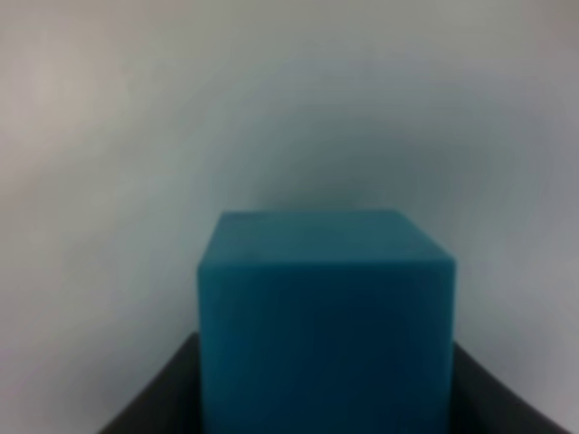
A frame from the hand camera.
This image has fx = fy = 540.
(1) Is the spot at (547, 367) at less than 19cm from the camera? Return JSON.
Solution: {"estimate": true}
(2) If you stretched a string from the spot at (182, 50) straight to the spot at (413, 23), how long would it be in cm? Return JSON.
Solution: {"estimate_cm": 6.7}
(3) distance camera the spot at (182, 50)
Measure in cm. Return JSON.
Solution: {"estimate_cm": 15.0}
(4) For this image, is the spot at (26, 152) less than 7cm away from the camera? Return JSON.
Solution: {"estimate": false}
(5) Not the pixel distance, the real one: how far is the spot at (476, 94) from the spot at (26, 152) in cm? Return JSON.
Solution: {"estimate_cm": 13.0}
